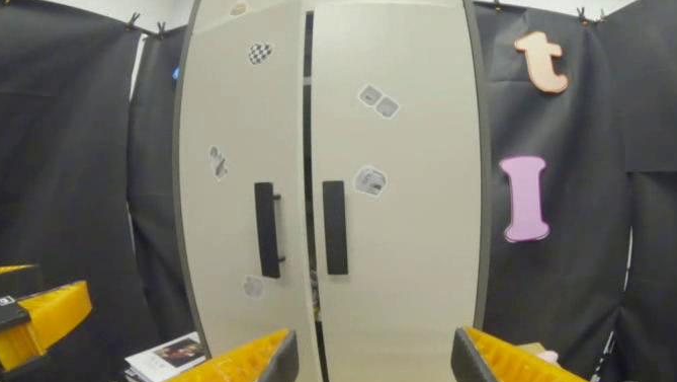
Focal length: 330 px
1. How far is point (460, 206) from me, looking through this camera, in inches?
Roughly 18.2 inches
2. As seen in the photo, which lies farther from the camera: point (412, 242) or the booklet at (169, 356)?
The booklet at (169, 356)
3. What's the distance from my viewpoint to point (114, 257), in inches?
Roughly 37.2 inches
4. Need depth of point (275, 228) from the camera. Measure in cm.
Roughly 44.5 centimeters
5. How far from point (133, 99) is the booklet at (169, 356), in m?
Roughly 1.042 meters
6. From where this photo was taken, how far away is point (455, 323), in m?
Roughly 0.468 meters
